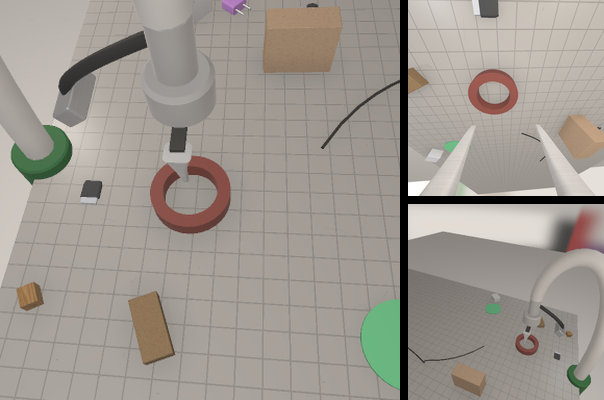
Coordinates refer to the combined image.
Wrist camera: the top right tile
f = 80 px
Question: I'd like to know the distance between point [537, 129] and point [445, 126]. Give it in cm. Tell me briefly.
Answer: 28.8 cm

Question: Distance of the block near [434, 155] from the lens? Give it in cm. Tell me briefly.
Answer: Somewhere near 32.4 cm.

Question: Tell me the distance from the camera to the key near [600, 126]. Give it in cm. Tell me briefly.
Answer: The camera is 31.2 cm from the key near [600, 126].

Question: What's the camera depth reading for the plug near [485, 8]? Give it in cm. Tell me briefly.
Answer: I'd say 11.4 cm.

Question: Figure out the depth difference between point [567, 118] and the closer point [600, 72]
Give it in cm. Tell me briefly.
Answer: About 8.9 cm.

